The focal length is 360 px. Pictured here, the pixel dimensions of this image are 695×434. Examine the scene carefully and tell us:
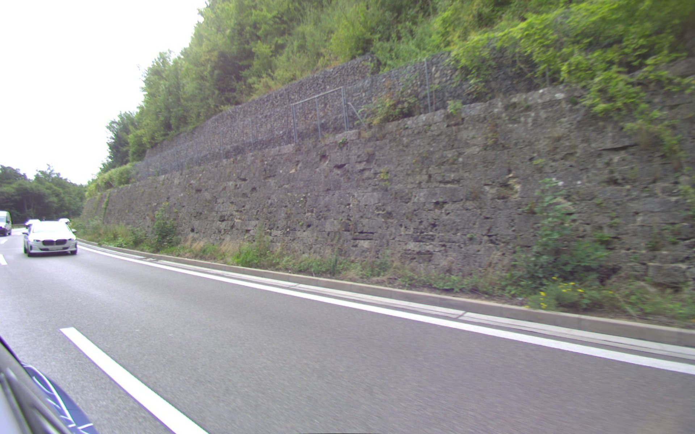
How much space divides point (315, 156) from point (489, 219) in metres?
5.63

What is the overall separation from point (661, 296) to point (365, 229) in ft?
17.9

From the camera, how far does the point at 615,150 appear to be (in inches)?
233

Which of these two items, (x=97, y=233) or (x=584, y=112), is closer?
(x=584, y=112)

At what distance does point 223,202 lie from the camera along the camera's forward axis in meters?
14.0

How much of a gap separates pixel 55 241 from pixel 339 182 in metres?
16.7

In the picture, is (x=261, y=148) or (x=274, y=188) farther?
(x=261, y=148)

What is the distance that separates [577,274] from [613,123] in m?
2.53

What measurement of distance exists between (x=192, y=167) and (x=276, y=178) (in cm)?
865

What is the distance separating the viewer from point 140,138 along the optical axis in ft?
94.9

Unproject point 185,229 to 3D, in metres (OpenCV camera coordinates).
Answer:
(-6.79, 0.58, 15.64)

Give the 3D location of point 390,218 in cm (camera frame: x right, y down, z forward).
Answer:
(112, 8, 844)

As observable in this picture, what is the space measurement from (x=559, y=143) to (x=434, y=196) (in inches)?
98.0

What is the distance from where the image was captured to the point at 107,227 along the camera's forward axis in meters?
22.7

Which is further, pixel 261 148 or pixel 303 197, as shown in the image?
pixel 261 148

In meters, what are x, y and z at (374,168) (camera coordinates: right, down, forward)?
(0.80, -1.16, 9.09)

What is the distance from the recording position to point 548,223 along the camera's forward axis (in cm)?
621

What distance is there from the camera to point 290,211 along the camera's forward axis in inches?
429

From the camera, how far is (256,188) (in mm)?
12539

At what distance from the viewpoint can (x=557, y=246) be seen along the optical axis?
5684 mm

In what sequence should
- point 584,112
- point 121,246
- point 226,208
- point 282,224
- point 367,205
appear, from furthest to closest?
point 121,246
point 226,208
point 282,224
point 367,205
point 584,112

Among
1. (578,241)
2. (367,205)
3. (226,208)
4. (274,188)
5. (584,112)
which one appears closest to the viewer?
(578,241)

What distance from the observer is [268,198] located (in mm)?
11911
